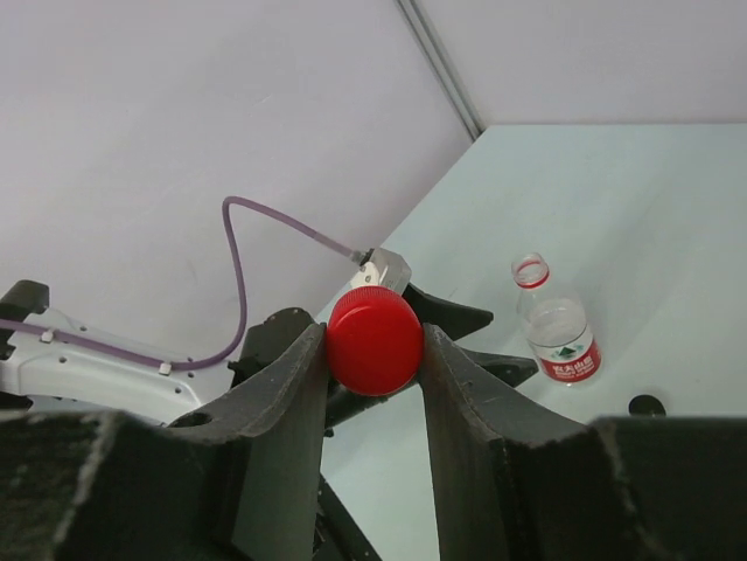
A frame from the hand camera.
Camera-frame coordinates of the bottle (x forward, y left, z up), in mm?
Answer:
(434, -175, -53)
